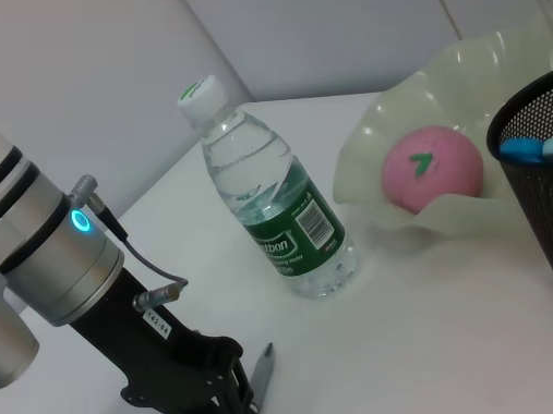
> teleop here, will the bottle near (275, 204) fit between the pads at 3 cm open? Return a boolean.
False
